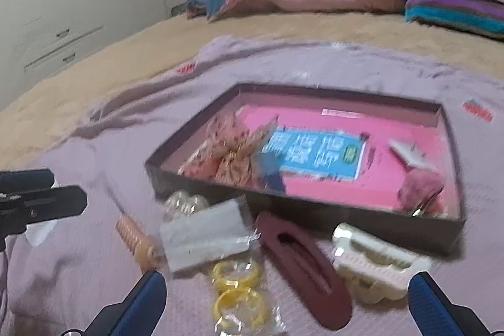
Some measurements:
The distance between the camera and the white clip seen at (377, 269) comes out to 20 cm.
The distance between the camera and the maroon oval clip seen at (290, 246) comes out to 24 cm.
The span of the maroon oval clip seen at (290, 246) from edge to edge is 3 cm.
